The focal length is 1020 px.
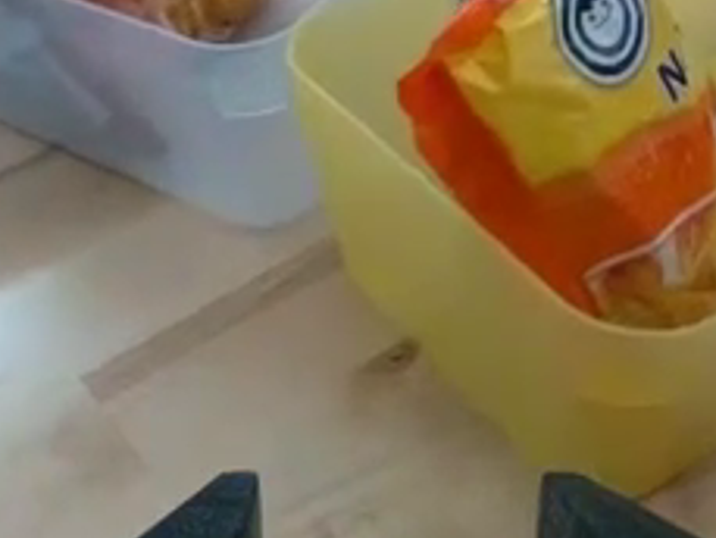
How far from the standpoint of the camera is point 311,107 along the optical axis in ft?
0.77

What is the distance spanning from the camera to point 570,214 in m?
0.19

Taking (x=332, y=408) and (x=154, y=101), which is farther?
(x=154, y=101)

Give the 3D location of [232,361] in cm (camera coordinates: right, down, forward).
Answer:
(-3.3, 2.4, 26.1)

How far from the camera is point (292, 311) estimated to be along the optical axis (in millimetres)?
272

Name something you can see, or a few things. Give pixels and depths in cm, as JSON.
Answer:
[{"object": "orange packet", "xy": [589, 111], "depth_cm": 18.6}]

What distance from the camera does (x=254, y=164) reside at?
275 millimetres

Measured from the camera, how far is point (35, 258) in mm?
293

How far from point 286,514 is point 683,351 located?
9.6 cm

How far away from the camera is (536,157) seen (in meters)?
0.19

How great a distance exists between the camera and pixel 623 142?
0.19 meters

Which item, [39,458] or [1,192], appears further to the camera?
[1,192]

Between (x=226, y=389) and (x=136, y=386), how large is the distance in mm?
24

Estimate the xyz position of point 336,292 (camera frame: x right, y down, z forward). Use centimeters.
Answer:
(-0.6, 0.7, 27.6)

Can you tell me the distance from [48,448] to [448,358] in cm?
10.0

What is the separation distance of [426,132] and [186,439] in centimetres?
10.4

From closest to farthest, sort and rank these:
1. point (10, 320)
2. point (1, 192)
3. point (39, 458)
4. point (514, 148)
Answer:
point (514, 148)
point (39, 458)
point (10, 320)
point (1, 192)

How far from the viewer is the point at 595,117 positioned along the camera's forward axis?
18.6cm
